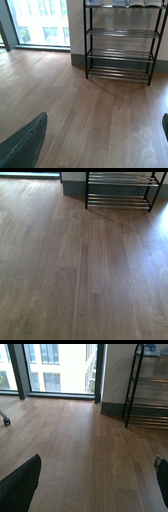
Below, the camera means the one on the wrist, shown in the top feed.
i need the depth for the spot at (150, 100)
about 88.1 cm
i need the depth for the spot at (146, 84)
about 103.7 cm
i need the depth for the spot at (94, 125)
about 73.9 cm
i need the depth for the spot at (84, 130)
about 71.8 cm
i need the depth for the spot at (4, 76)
about 122.8 cm
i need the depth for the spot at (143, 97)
about 91.2 cm
